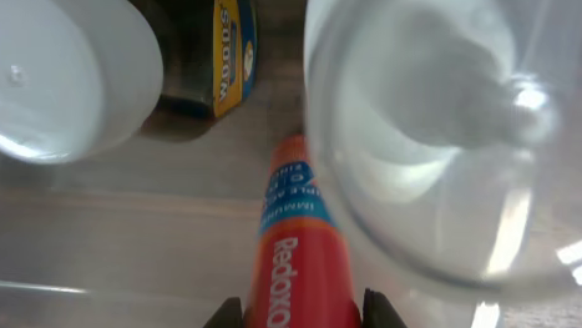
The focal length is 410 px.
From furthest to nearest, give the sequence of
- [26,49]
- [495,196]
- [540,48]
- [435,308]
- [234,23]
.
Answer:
[435,308]
[495,196]
[540,48]
[234,23]
[26,49]

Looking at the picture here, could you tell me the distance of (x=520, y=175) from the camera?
0.176m

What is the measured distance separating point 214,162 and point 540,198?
0.148m

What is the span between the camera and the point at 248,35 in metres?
0.149

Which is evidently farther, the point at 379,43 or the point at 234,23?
the point at 379,43

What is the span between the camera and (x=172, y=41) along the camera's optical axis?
3.69 inches

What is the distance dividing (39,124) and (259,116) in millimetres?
120

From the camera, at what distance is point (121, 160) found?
0.195 meters

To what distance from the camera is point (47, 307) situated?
234 millimetres

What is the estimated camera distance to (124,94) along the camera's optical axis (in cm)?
7.0

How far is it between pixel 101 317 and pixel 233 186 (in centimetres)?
12.0

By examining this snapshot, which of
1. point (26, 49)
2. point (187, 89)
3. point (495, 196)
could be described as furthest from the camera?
point (495, 196)

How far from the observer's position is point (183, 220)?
204mm

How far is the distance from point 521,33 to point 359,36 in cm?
6.2

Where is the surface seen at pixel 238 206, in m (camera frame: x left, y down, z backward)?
(0.026, 0.021, -0.198)

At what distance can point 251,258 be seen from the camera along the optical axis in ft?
0.681

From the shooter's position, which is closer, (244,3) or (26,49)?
(26,49)

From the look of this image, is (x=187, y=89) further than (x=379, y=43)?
No

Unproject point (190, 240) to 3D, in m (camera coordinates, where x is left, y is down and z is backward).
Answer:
(0.052, 0.039, -0.207)

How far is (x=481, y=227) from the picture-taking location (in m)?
0.186

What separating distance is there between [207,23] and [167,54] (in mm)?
25

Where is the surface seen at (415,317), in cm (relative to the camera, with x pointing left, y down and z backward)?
(-6.5, 8.0, -20.9)

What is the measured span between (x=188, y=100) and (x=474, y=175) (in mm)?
131
